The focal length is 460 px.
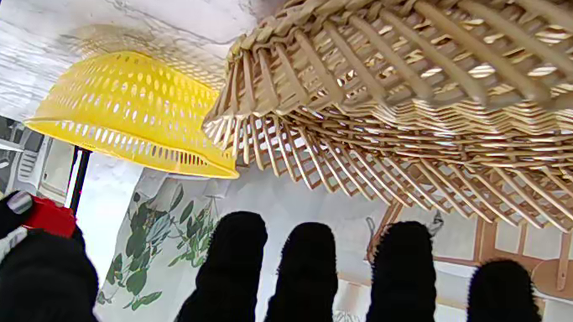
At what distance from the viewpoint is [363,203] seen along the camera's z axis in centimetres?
79.7

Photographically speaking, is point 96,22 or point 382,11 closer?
point 382,11

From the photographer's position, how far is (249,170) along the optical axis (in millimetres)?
975

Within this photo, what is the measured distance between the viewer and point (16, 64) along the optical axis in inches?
19.01

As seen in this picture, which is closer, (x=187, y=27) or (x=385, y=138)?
(x=187, y=27)

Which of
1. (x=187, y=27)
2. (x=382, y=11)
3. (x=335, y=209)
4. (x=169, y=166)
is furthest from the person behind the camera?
(x=335, y=209)

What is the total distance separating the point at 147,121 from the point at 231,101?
0.148m

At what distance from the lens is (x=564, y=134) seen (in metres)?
0.286

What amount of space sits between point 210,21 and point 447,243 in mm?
541

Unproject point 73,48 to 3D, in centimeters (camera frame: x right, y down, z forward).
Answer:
(-18.0, -9.5, 39.1)

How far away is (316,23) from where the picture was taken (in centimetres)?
18.2

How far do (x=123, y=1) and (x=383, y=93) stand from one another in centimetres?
20.4

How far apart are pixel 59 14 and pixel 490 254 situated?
0.606 m

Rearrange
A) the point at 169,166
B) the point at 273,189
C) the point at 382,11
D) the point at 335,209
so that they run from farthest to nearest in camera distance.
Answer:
the point at 273,189 → the point at 335,209 → the point at 169,166 → the point at 382,11

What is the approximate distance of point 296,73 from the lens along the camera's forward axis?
17.7 cm

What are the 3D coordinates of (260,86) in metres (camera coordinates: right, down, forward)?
(-0.011, -0.030, 0.194)

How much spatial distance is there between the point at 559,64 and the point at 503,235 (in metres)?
0.603

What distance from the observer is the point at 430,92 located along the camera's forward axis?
13.4cm

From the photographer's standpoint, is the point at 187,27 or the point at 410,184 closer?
the point at 187,27

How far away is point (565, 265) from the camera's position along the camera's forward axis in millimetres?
610

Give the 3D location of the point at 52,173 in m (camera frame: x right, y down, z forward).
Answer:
(-0.797, 0.046, 1.538)

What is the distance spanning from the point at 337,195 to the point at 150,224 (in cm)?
50.9

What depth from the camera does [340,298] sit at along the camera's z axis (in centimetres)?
74.4
